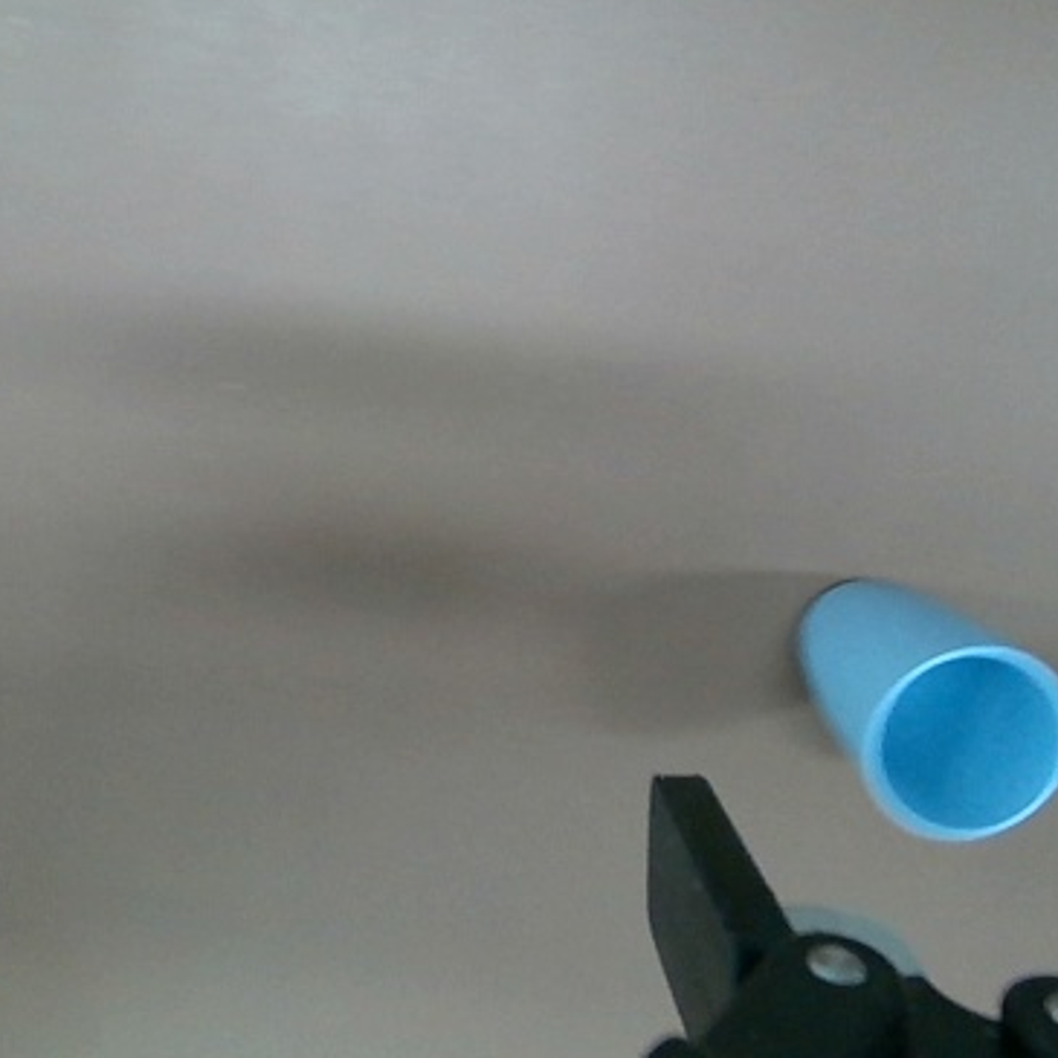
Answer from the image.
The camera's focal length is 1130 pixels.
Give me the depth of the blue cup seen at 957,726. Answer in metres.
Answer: Roughly 0.475 metres from the viewpoint.
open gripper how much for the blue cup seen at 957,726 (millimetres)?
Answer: I'd say 79 millimetres.
